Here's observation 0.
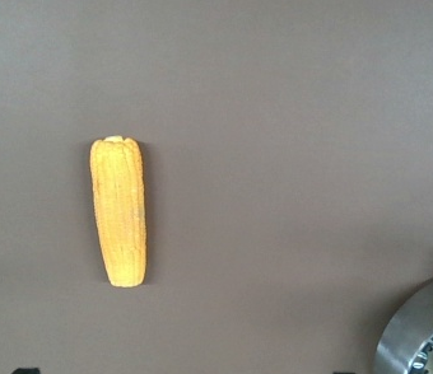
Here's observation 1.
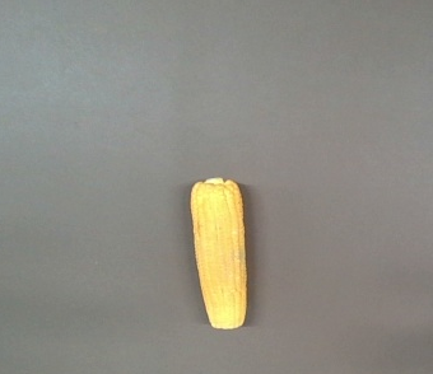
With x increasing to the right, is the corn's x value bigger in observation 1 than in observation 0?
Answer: yes
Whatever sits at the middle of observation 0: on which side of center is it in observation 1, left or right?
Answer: right
